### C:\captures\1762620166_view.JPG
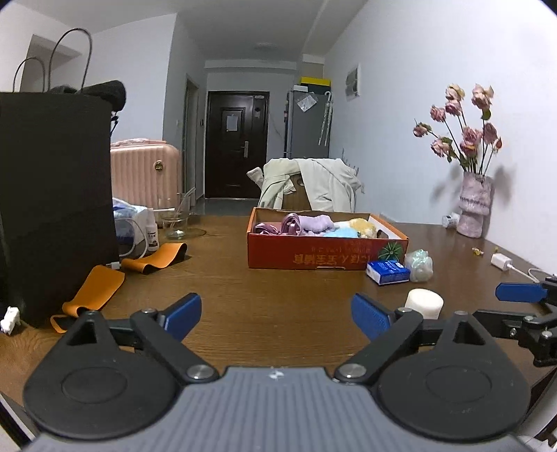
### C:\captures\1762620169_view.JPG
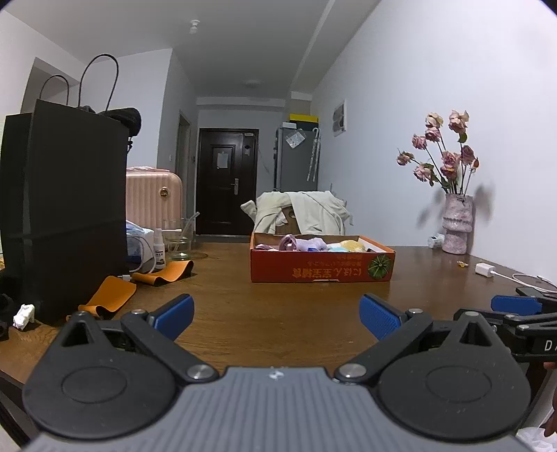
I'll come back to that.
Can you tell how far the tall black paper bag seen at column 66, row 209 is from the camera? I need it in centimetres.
29.7 cm
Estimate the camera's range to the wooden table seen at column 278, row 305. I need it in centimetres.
42.7 cm
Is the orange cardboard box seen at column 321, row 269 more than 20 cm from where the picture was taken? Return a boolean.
True
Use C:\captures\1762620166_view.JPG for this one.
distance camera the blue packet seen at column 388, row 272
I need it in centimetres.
43.8 cm
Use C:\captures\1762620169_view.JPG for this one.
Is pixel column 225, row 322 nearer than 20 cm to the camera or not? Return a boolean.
False
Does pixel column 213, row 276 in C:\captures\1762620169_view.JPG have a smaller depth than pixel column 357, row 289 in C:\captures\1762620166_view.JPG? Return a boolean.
False
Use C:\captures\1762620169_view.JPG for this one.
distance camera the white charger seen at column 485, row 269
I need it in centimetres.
56.3 cm
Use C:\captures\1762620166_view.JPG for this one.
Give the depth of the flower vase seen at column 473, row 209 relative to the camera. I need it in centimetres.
74.0 cm
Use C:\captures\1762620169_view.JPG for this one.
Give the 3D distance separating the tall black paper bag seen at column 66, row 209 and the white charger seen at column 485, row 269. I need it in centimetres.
96.5 cm
